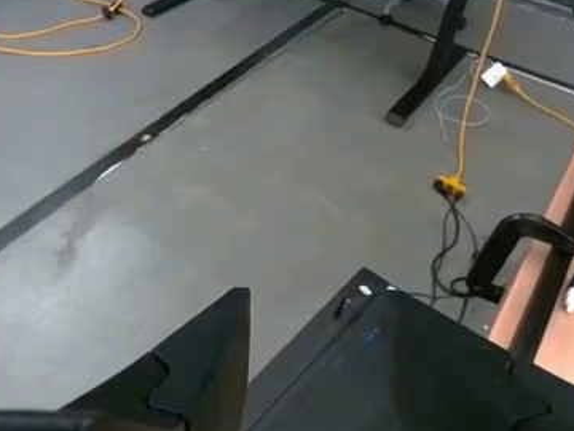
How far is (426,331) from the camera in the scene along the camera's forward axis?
8.5cm

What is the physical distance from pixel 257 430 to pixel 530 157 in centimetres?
172.7

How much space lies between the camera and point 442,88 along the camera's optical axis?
2326 mm

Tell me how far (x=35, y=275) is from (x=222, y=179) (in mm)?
681

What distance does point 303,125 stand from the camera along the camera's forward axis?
206.3 cm

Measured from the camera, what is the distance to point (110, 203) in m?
1.69

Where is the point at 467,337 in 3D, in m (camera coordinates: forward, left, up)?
(0.082, -0.029, -0.019)

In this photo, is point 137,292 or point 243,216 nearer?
point 137,292

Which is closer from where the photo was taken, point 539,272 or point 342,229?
point 539,272

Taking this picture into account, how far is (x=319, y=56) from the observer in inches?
95.34

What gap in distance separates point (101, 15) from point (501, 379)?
2.81m

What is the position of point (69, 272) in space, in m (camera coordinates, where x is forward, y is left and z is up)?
(1.492, 0.643, -0.167)

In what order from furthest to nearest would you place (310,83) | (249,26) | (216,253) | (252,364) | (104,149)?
(249,26) → (310,83) → (104,149) → (216,253) → (252,364)

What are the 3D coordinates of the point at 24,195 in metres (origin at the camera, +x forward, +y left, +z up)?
(1.673, 0.872, 0.066)

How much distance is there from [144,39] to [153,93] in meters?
0.45

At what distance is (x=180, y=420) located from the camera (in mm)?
56

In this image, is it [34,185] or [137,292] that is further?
[34,185]

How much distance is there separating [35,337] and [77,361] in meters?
0.14

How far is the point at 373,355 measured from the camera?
0.86 metres

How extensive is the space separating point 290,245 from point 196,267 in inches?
12.02

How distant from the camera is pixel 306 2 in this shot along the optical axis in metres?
2.79

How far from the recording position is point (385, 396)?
0.81 meters

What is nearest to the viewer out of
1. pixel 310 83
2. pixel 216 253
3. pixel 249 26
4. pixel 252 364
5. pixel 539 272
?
pixel 539 272
